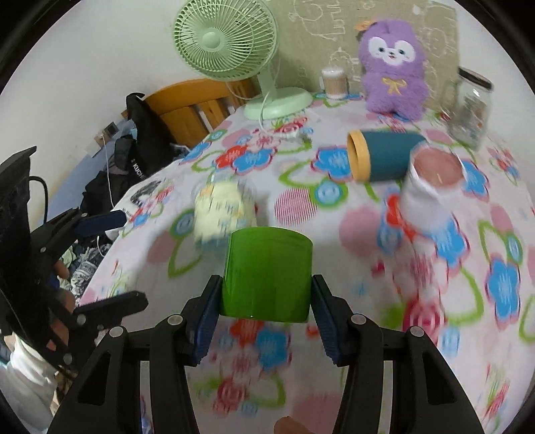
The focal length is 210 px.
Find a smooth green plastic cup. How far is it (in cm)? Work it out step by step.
Position in the image: (268, 270)
Opposite edges: (264, 320), (271, 227)
Size in the image = √((271 - 264)² + (320 - 227)²) = 93 px
True size ≈ 4.6 cm
Depth = focal length · true size / size in the image = 210 · 4.6 / 93 = 10.4 cm
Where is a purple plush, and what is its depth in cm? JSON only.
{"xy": [393, 91], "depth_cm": 25.7}
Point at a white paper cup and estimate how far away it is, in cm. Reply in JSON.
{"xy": [426, 205], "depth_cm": 14.6}
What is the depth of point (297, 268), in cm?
10.1
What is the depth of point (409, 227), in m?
0.181
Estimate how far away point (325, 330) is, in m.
0.079
